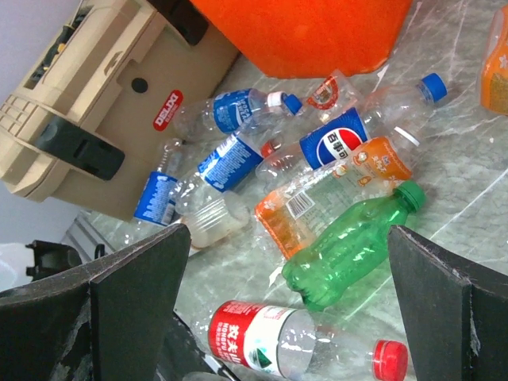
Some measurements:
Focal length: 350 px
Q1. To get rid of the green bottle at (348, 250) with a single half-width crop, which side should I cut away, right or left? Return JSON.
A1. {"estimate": "right"}

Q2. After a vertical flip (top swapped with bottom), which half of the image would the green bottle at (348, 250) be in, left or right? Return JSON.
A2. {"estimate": "right"}

